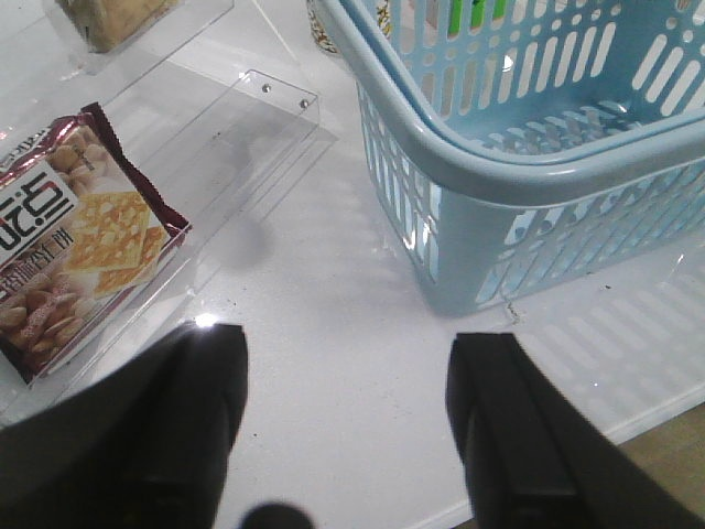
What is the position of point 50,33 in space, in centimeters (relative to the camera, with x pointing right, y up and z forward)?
(-33.9, 23.1, 60.9)

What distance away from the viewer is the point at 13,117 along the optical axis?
20.88 inches

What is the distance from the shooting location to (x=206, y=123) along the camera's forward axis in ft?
1.705

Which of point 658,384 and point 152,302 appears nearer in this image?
point 658,384

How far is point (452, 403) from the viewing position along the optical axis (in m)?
0.111

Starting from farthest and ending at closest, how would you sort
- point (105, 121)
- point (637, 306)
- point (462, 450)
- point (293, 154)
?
point (293, 154)
point (637, 306)
point (105, 121)
point (462, 450)

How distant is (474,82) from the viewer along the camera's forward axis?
454 millimetres

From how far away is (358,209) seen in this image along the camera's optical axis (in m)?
0.454

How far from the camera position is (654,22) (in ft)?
1.469

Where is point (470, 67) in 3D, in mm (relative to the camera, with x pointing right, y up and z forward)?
(96, 140, 441)

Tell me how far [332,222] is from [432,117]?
8.34 inches

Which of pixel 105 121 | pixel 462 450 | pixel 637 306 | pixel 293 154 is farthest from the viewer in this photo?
pixel 293 154

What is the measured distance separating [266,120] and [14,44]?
0.316 metres

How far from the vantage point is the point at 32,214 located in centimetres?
32.2

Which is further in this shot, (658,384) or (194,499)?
(658,384)

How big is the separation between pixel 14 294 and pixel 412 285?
26.1 centimetres

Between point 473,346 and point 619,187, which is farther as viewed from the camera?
point 619,187

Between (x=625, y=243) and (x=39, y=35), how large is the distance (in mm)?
630

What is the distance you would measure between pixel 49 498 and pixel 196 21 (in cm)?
43.7

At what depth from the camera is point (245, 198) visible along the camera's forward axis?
1.521 ft

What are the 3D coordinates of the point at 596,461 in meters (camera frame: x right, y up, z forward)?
(0.034, -0.031, 0.076)

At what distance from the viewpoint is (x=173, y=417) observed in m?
0.086

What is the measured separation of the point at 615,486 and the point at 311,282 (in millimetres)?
348
